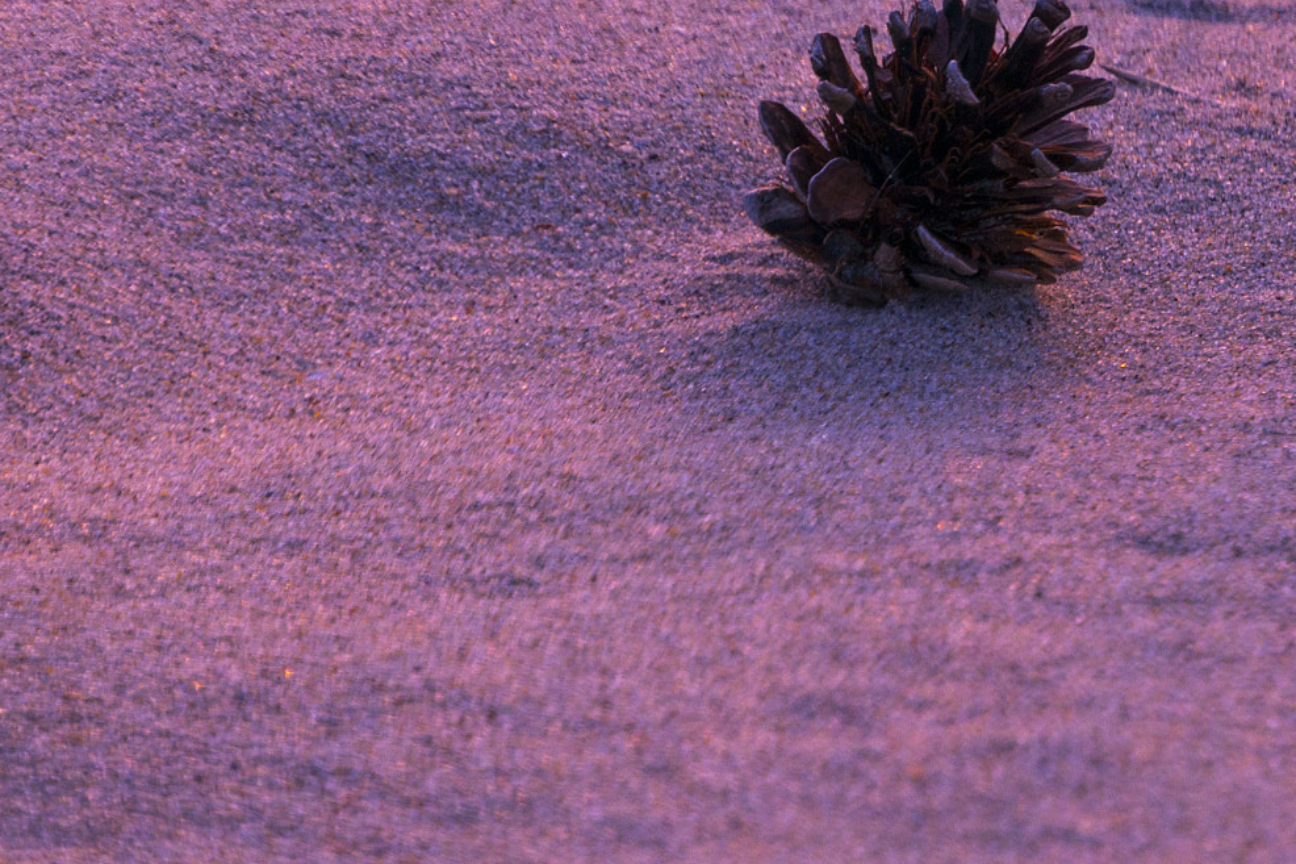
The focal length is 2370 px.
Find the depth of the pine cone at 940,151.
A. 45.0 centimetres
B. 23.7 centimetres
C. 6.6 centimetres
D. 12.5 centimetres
A.
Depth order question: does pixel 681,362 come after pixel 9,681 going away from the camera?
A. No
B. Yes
B.
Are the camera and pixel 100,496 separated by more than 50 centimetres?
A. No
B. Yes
A.
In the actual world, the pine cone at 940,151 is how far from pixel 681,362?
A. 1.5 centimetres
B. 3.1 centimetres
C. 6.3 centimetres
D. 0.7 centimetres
C.
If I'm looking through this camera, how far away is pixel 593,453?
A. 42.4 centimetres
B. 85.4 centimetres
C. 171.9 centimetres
A.
